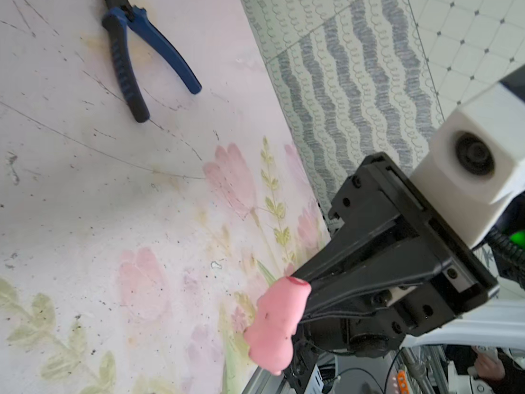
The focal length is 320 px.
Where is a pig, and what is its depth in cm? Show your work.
Position in the image: (276, 329)
Opposite edges: (262, 368), (286, 276)
Apparent size = √((286 − 262)² + (368 − 276)²) = 95 px
Real size ≈ 4.4 cm
Distance = focal length × real size / apparent size = 320 × 4.4 / 95 = 14.8 cm
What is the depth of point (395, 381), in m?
0.797
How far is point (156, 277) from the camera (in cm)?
31.6
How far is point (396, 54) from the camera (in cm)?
59.9
